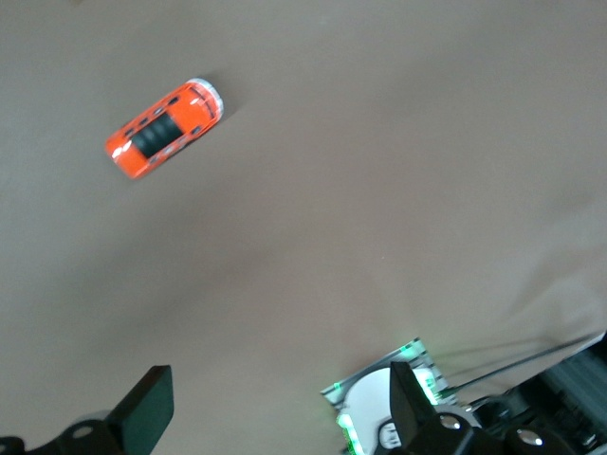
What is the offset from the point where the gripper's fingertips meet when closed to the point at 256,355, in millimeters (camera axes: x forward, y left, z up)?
(422, 69, -137)

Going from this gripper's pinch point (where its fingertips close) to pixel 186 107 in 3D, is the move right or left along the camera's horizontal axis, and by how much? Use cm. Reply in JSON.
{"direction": "left", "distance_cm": 10.9}

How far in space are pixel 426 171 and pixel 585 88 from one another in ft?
0.769

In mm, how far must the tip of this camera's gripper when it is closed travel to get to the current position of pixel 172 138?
288

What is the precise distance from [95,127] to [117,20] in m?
0.112

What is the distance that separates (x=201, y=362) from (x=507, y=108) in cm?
57.0

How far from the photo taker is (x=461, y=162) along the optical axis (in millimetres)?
498

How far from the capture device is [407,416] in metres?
0.121

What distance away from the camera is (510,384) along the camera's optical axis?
0.732 metres

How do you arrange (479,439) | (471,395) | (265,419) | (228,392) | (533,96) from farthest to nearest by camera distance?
(471,395), (265,419), (228,392), (533,96), (479,439)

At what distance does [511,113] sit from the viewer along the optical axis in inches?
18.84

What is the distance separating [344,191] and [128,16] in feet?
1.005

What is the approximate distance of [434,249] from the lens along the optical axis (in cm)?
55.5

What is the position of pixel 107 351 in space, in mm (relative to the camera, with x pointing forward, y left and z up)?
(532, 290, -175)

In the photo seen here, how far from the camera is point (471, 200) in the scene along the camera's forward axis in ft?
1.731

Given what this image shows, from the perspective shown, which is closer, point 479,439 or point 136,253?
point 479,439

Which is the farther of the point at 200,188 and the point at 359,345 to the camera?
the point at 359,345

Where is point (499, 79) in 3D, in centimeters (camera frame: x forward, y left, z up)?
(45.6, -24.1, 19.1)

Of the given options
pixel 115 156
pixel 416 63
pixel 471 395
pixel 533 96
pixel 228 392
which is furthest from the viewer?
pixel 471 395

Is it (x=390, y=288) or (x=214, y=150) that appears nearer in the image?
(x=214, y=150)

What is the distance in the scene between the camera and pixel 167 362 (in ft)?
1.839

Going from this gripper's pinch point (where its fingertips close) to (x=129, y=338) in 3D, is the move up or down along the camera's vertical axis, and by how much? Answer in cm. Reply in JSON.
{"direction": "down", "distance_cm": 9.3}

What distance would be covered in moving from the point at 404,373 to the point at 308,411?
1.967 ft

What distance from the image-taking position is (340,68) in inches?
16.48

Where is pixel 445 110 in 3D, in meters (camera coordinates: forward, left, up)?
(0.462, -0.175, 0.153)

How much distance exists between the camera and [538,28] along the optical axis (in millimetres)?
437

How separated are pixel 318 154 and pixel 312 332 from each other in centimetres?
28.6
